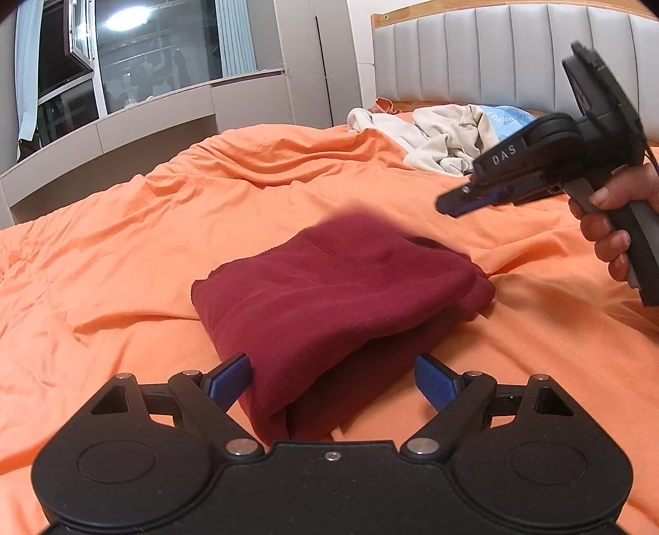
[request] Could you estimate how far the bed at x=124, y=255 is from the camera? Reply in plain English.
[reply] Roughly 19.6 inches from the viewpoint.
[request] Could you estimate how far the headboard at x=474, y=58 is from the camera? Reply in plain English.
[reply] Roughly 33.8 inches from the viewpoint.
[request] Could you estimate how far pixel x=151, y=372 is from the camera? Reply in plain English.
[reply] Roughly 10.5 inches from the viewpoint.
[request] Could you estimate how far pixel x=548, y=435 is from the camera? Reply in plain English.
[reply] Roughly 2.2 inches from the viewpoint.
[request] Could you estimate how far pixel x=549, y=490 is from the camera? Reply in plain English.
[reply] Roughly 1.5 inches from the viewpoint.
[request] Could you estimate how far pixel x=262, y=193 is from the camera? Reply in plain English.
[reply] Roughly 26.0 inches from the viewpoint.
[request] For this image, determine the depth of pixel x=187, y=226. Reply in plain English.
[reply] Maybe 22.7 inches.
[request] I'd like the distance from the camera to pixel x=103, y=294. Reply in plain English.
[reply] Pixel x=103, y=294 sits about 15.7 inches away.
